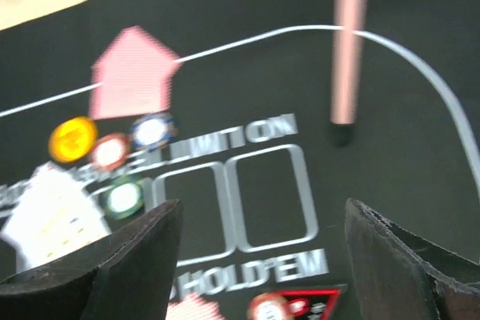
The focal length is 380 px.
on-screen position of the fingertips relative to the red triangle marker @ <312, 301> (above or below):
above
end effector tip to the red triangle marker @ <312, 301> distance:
20.5 centimeters
